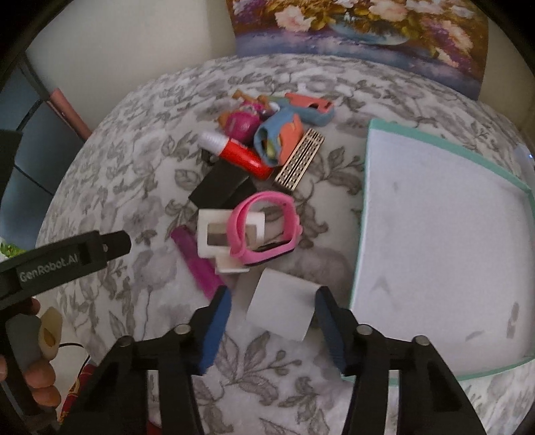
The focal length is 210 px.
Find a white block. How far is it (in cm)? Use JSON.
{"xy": [281, 307], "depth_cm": 12.7}
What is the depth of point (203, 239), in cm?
14.3
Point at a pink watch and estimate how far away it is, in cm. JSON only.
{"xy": [274, 250], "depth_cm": 14.2}
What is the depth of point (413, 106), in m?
0.208
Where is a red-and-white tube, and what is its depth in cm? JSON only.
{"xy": [214, 142], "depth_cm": 16.1}
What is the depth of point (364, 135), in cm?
20.0
